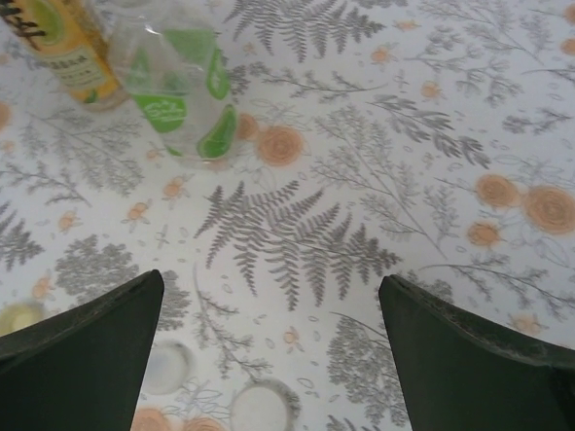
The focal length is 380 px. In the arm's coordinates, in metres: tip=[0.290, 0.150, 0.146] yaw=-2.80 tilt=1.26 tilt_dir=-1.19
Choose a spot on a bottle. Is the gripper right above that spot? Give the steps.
Bottle: pixel (55, 29)
Going straight down, the gripper lands at: (291, 331)
Offset right in the picture ≈ -0.163 m
Offset up in the picture ≈ 0.202 m
Picture right, in the arm's axes = (cos(yaw), sin(yaw)) = (cos(-2.80), sin(-2.80)) = (-0.942, -0.335)
Picture up, in the arm's axes = (-sin(yaw), cos(yaw)) = (0.335, -0.942)
Move = offset right × picture right + offset up × picture up = -0.163 × (-0.942, -0.335) + 0.202 × (0.335, -0.942) = (0.221, -0.136) m
Target = tip + move = (0.290, 0.150) + (0.221, -0.136) = (0.511, 0.014) m
Distance to move = √(0.221² + (-0.136)²) = 0.259 m
Lined up (within 0.02 m)? 0.259 ≥ 0.02, so no
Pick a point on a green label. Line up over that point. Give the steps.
Green label: pixel (218, 85)
Going straight down, the gripper lands at: (291, 331)
Offset right in the picture ≈ -0.041 m
Offset up in the picture ≈ 0.150 m
Picture right, in the arm's axes = (cos(yaw), sin(yaw)) = (cos(-2.80), sin(-2.80)) = (-0.942, -0.335)
Picture up, in the arm's axes = (-sin(yaw), cos(yaw)) = (0.335, -0.942)
Move = offset right × picture right + offset up × picture up = -0.041 × (-0.942, -0.335) + 0.150 × (0.335, -0.942) = (0.089, -0.128) m
Target = tip + move = (0.290, 0.150) + (0.089, -0.128) = (0.379, 0.022) m
Distance to move = √(0.089² + (-0.128)²) = 0.156 m
Already lined up (within 0.02 m)? 0.156 ≥ 0.02, so no
